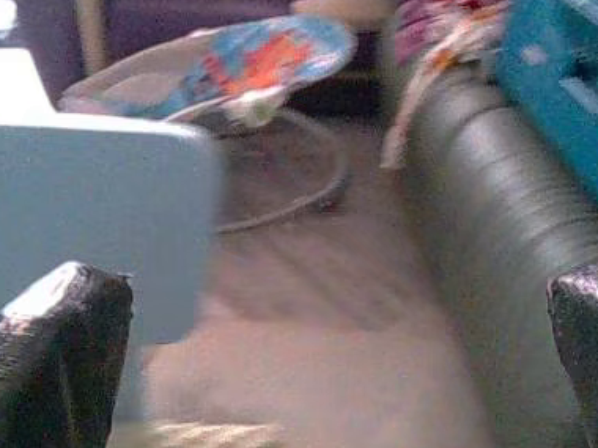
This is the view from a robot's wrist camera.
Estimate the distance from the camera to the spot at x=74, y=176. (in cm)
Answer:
The depth is 49 centimetres.
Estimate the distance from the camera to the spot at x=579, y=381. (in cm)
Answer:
The depth is 9 centimetres.
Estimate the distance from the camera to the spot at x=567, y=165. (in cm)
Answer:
The depth is 88 centimetres.
